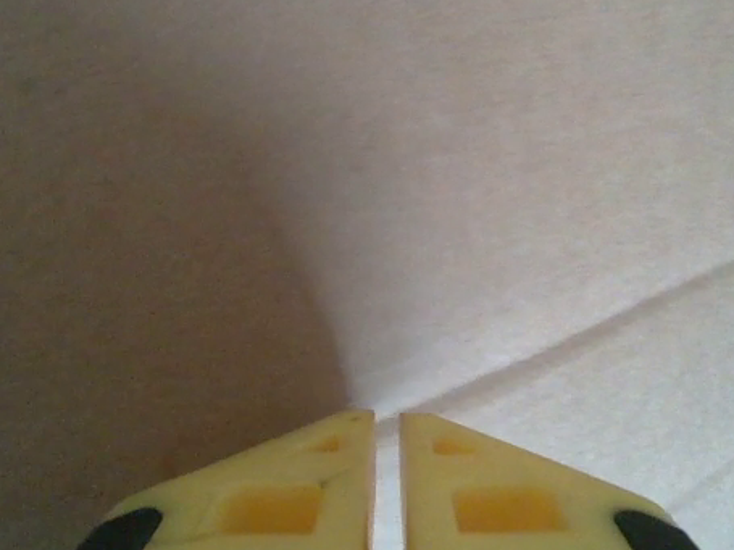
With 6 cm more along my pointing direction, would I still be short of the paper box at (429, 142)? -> nope
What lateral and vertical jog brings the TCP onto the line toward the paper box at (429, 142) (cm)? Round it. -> 1 cm to the right, 4 cm up
